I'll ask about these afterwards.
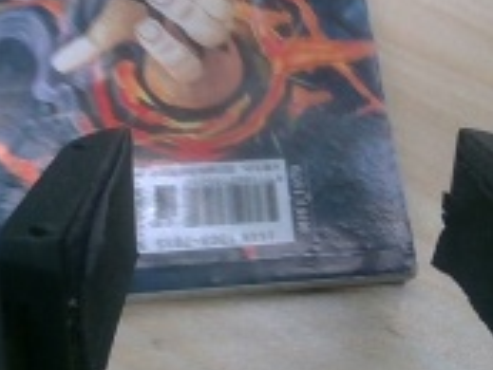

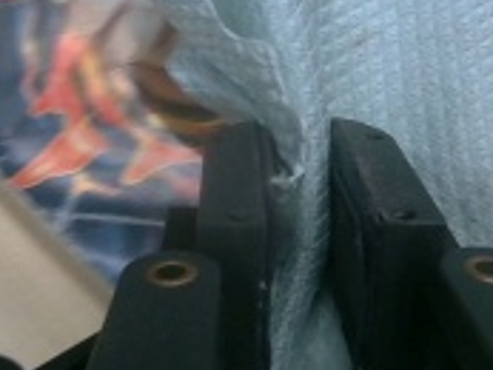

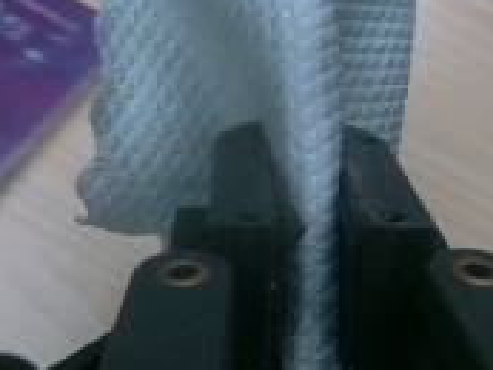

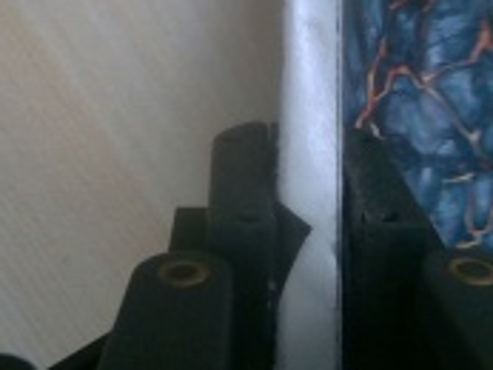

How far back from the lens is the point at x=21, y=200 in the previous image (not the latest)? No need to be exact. around 21 cm
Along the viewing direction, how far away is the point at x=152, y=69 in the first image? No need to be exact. around 16 cm
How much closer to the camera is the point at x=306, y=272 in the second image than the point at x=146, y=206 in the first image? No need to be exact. 6 cm
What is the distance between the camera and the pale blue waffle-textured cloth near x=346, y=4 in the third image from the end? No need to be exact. around 9 cm
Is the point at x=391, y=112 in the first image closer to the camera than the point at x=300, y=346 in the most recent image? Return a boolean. false
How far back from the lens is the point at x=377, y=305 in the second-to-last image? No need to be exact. around 8 cm
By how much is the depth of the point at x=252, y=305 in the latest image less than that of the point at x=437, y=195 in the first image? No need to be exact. 7 cm
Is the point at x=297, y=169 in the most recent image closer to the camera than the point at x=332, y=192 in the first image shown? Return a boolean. true
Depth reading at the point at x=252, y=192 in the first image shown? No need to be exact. around 15 cm
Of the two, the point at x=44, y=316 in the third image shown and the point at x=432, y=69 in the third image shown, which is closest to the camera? the point at x=44, y=316 in the third image shown
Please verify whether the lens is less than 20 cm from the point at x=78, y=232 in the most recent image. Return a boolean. true
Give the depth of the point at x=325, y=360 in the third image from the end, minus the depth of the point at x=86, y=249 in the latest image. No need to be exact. -8 cm
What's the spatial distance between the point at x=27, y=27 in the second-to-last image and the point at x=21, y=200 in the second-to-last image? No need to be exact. around 7 cm
